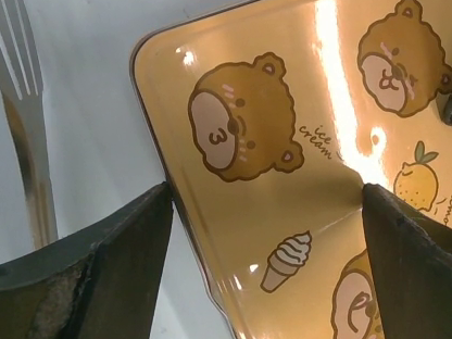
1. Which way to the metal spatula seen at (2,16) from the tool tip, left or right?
left
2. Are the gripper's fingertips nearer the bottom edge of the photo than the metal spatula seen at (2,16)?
yes
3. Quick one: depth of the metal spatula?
16.7 centimetres
